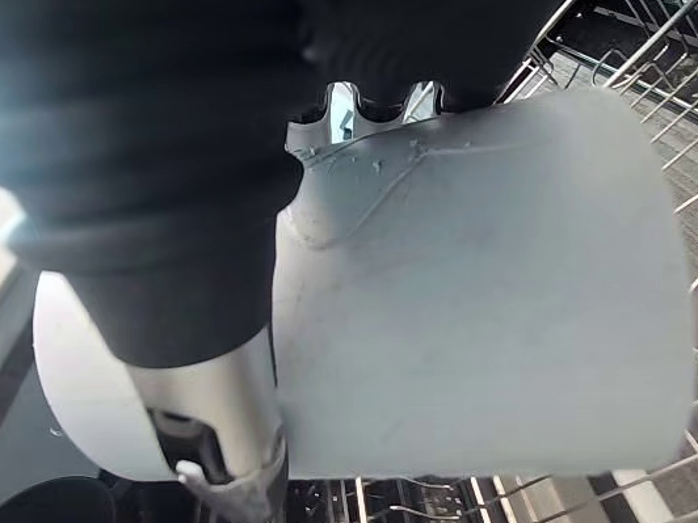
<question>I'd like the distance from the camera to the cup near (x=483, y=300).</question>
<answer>7.6 centimetres</answer>
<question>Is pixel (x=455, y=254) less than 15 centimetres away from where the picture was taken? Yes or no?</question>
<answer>yes</answer>
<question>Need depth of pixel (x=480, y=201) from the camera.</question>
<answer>7.9 centimetres</answer>
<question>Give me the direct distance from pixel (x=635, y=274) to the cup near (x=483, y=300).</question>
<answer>2.6 centimetres</answer>
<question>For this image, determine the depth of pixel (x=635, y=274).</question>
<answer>7.4 centimetres</answer>
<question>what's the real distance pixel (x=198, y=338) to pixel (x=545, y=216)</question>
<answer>6.5 centimetres</answer>
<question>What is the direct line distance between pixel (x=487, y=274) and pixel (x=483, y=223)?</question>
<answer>1.0 centimetres</answer>
